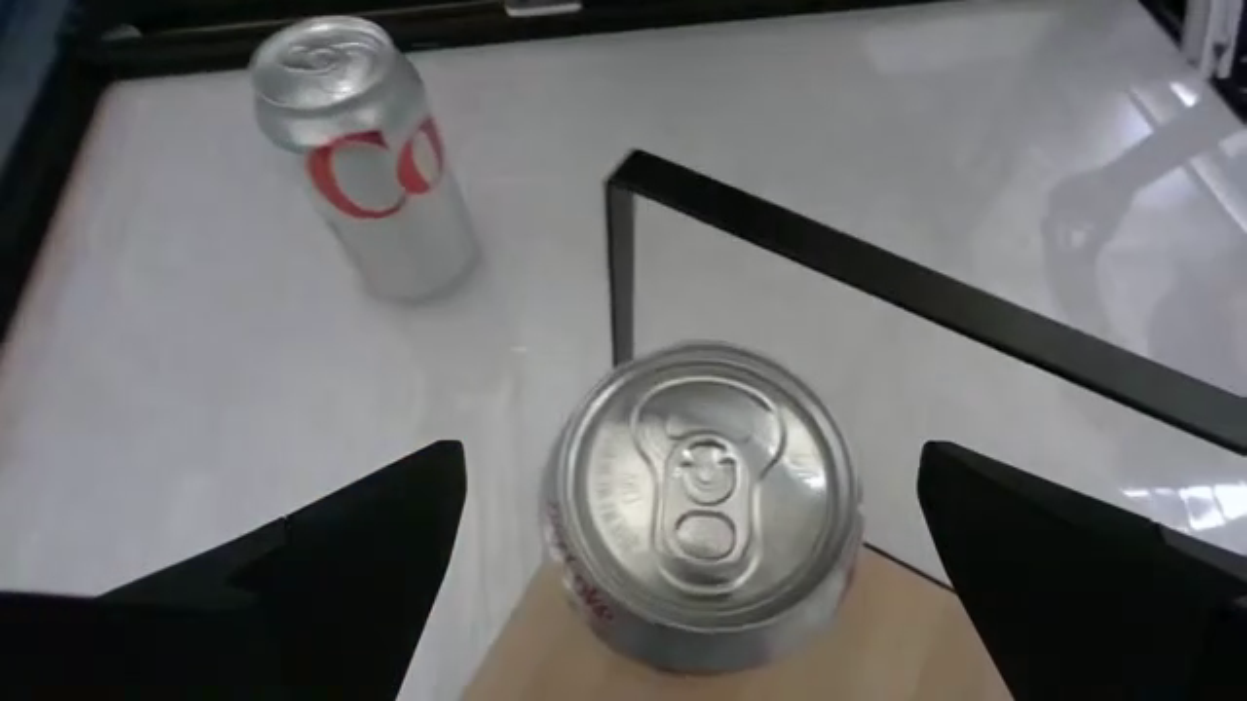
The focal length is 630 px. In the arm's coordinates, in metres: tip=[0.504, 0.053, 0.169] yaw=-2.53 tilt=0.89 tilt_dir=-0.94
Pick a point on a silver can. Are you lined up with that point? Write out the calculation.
Silver can: pixel (704, 505)
Going straight down, the gripper lands at: (686, 478)
Error right in the picture ≈ 0.003 m
Error up in the picture ≈ -0.005 m
Picture right, in the arm's axes = (cos(yaw), sin(yaw)) = (cos(-2.53), sin(-2.53)) = (-0.819, -0.574)
Picture up, in the arm's axes = (-sin(yaw), cos(yaw)) = (0.574, -0.819)
Move = error right × picture right + error up × picture up = 0.003 × (-0.819, -0.574) + (-0.005) × (0.574, -0.819) = (-0.005, 0.002) m
Target = tip + move = (0.504, 0.053) + (-0.005, 0.002) = (0.499, 0.055) m
Length of the move = √((-0.005)² + 0.002²) = 0.005 m
Lined up (within 0.02 m)? 0.005 < 0.02, so yes
